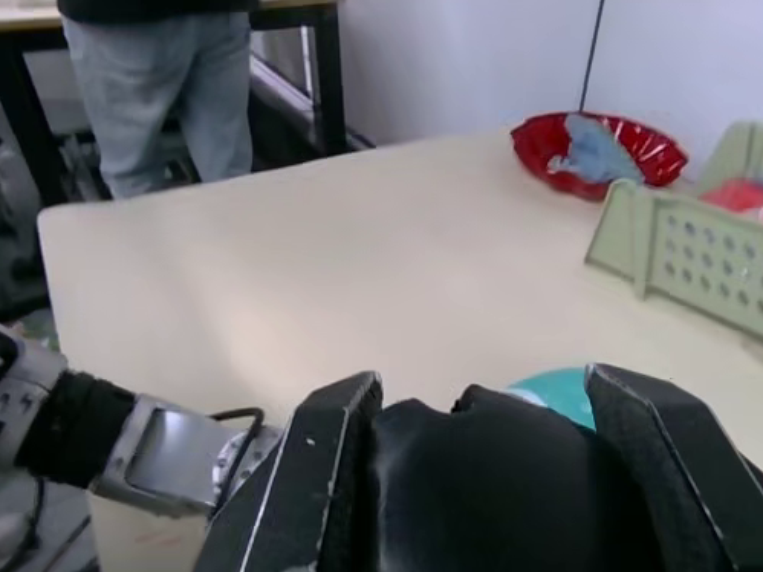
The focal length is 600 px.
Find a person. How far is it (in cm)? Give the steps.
Pixel: (165, 66)
Opposite edges: (81, 94), (248, 94)
Apparent size = 248 - 81 = 167 px
Physical size ≈ 33.1 cm
Distance from the camera = focal length · physical size / apparent size = 600 · 33.1 / 167 = 118.9 cm
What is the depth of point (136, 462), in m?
0.33
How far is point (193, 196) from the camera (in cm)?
78.2
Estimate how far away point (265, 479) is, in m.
0.07
